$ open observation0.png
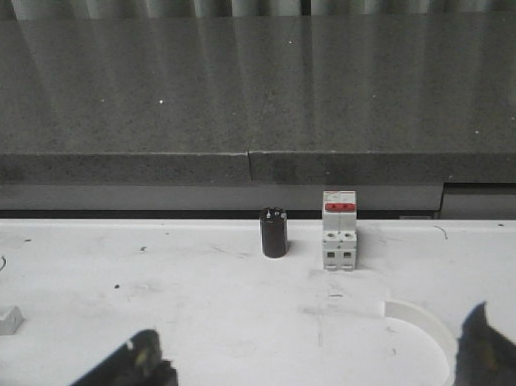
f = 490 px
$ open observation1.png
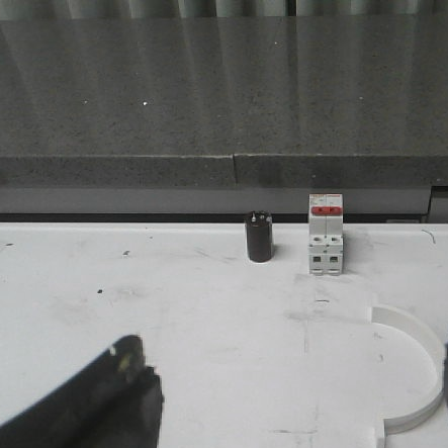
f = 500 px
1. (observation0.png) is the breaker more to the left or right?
right
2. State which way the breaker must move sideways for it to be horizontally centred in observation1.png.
left
